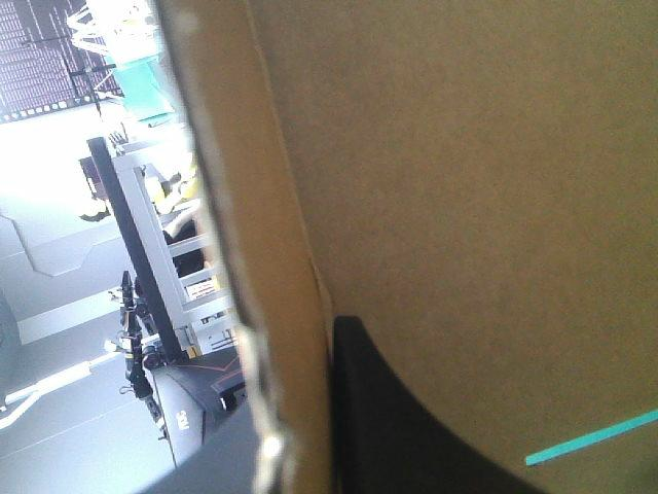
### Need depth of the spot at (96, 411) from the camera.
The spot at (96, 411) sits 4.24 metres from the camera.

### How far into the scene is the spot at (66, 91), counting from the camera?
The spot at (66, 91) sits 4.46 metres from the camera.

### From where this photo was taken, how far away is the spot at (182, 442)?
Relative to the camera, the spot at (182, 442) sits at a depth of 1.54 metres.

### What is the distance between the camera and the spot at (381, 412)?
Looking through the camera, the spot at (381, 412) is about 0.08 metres away.

